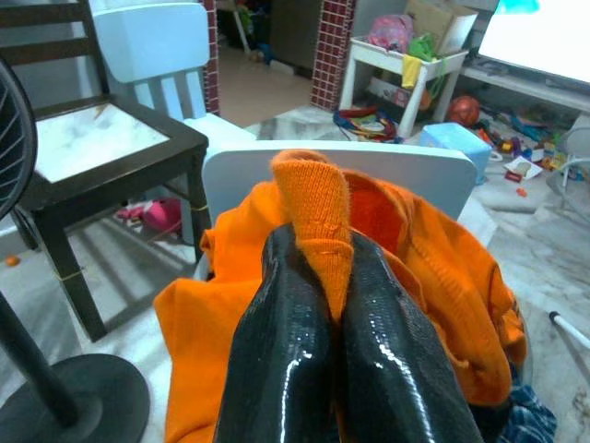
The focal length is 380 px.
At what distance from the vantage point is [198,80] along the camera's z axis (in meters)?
1.251

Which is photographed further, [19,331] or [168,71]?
[168,71]

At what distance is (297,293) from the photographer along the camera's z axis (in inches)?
2.45

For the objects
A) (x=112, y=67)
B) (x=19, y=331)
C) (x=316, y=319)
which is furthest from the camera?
(x=112, y=67)

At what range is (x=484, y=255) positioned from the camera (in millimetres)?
303

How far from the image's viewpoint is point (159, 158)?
2.672 ft

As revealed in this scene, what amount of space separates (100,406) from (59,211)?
0.435 meters

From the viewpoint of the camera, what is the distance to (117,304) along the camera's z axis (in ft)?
3.317

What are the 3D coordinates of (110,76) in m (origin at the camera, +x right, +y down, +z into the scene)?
(-0.528, -0.409, 1.062)

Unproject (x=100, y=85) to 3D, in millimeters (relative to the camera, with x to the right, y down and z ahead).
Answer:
(-527, -362, 1003)

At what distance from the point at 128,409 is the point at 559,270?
4.458 feet

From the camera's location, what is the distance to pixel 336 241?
0.223 feet

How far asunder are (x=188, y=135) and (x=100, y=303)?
1.701ft

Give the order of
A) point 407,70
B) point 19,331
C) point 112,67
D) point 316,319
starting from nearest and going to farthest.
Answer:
point 316,319 → point 19,331 → point 112,67 → point 407,70

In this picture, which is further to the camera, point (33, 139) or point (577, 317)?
point (577, 317)

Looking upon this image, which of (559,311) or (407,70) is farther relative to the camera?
(407,70)

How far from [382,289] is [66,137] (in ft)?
3.169

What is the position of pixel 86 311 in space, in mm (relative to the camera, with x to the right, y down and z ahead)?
(-478, 208, 850)

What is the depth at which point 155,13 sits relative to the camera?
42.08 inches

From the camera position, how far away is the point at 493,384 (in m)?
0.223

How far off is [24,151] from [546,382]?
117.9 centimetres

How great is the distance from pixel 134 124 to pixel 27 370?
0.569 m

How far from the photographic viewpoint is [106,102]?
985 mm
